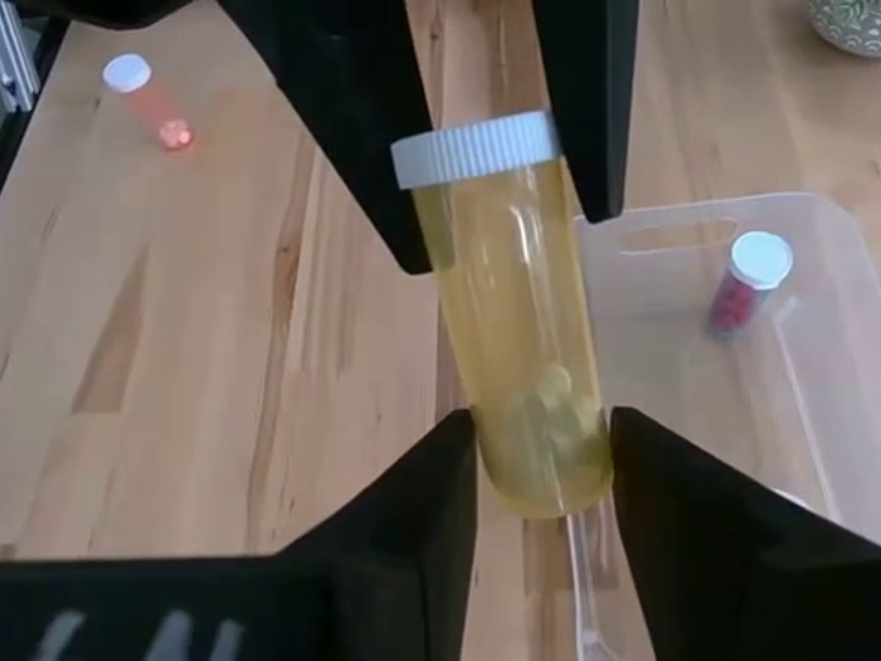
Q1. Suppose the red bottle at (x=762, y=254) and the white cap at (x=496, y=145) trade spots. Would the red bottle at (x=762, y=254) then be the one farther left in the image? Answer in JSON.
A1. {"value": "yes"}

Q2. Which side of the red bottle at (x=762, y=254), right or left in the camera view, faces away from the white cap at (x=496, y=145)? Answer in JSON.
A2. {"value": "right"}

